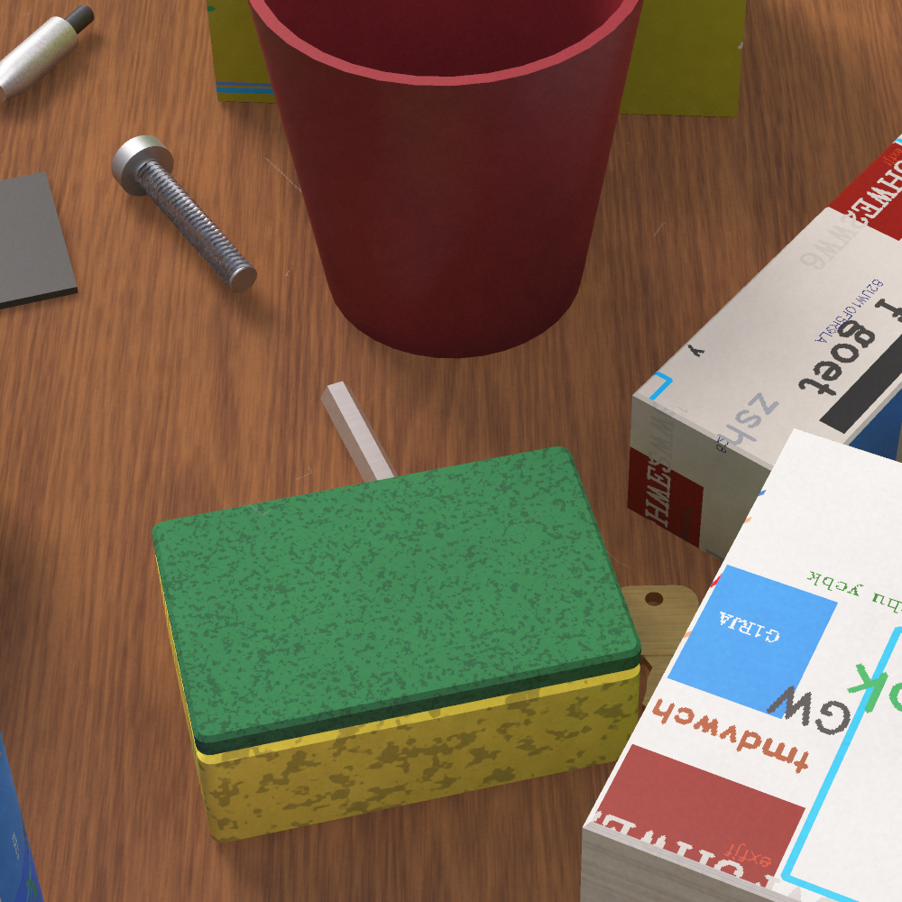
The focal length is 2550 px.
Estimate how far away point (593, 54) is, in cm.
54.4
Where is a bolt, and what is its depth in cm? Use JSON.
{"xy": [155, 180], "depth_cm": 64.2}
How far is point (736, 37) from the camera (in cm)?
65.0
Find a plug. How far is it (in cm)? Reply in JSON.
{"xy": [41, 52], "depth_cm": 68.1}
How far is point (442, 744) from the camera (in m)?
0.511
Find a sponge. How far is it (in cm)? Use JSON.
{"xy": [397, 641], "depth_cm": 50.7}
